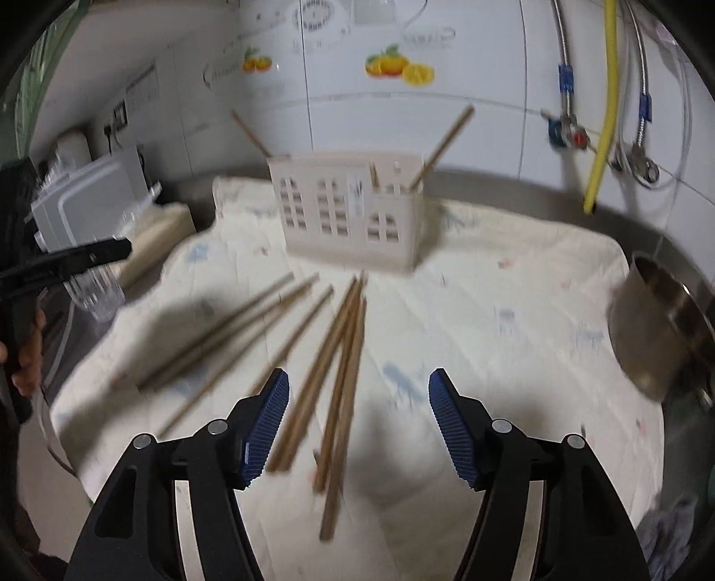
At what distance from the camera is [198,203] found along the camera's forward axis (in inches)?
20.55

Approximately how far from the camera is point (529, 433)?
6.70 inches

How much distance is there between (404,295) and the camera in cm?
31.1

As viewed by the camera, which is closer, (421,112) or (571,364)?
(571,364)

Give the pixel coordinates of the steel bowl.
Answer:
[662, 322]

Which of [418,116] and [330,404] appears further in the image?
[418,116]

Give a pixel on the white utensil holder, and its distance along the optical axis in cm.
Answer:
(353, 215), 30.6 cm

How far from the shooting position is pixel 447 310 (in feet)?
0.946

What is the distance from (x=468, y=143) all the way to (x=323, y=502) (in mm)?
445

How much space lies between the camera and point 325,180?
11.33 inches

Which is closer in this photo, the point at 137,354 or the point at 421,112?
the point at 137,354

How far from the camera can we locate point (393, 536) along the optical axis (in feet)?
0.420

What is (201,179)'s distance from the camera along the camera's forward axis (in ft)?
1.568

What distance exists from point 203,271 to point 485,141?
0.466 meters

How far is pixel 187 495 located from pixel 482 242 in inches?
17.78

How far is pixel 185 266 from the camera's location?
391 millimetres

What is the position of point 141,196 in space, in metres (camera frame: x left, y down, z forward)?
(0.508, -0.254, 0.465)

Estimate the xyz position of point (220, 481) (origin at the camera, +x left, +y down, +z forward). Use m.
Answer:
(0.033, 0.043, 0.051)

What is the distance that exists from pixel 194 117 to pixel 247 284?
0.426 m
